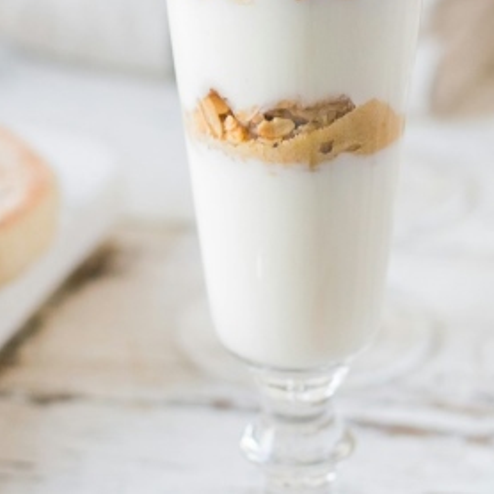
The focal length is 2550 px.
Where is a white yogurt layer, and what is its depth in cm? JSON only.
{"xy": [294, 39], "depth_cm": 53.2}
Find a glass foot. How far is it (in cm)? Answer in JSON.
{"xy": [365, 370], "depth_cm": 64.5}
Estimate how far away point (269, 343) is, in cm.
57.4
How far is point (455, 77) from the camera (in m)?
0.786
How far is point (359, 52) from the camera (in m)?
0.539
